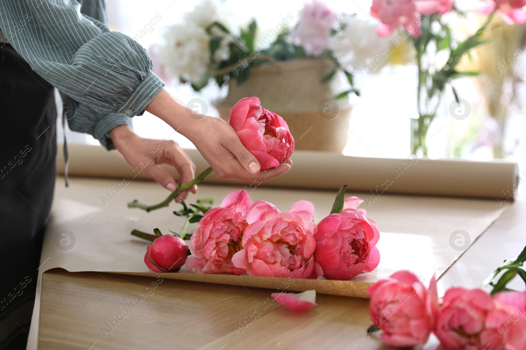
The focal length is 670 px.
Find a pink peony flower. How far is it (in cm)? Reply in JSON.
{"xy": [279, 241], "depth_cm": 69.8}
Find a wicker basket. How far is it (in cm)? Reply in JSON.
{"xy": [298, 102], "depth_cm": 154.4}
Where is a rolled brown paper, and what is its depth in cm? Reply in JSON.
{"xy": [335, 172], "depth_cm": 124.0}
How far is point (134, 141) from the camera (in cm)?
105.9
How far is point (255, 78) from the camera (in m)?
1.57
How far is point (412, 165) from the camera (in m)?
1.20
